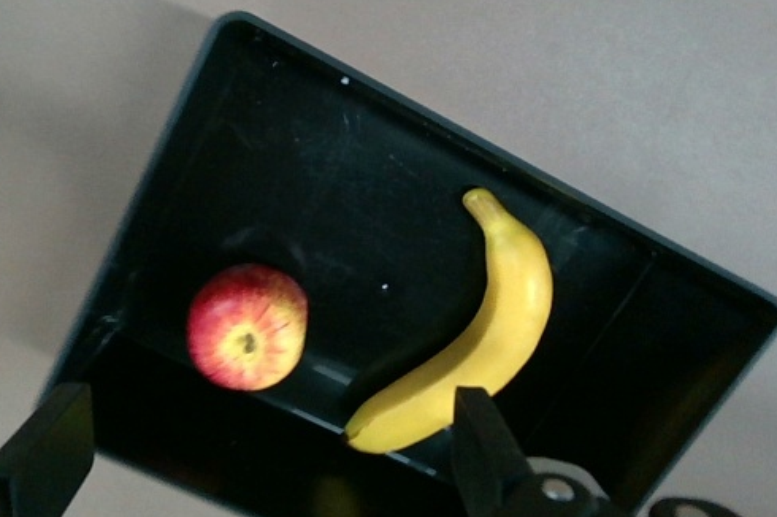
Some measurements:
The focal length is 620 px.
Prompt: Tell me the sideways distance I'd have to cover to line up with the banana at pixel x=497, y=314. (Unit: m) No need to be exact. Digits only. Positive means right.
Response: +0.12

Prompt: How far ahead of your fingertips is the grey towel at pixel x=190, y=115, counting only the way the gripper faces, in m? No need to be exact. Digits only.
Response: Not in the image

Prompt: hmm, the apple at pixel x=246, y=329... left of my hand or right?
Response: left

